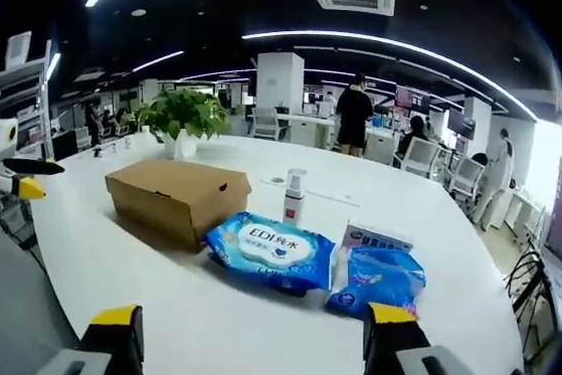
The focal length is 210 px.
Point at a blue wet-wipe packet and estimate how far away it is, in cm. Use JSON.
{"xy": [284, 256], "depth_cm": 27.6}
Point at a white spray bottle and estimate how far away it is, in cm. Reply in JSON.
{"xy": [295, 194], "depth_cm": 33.0}
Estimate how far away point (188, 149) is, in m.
0.823
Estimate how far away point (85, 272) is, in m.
0.264
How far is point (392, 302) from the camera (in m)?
0.201
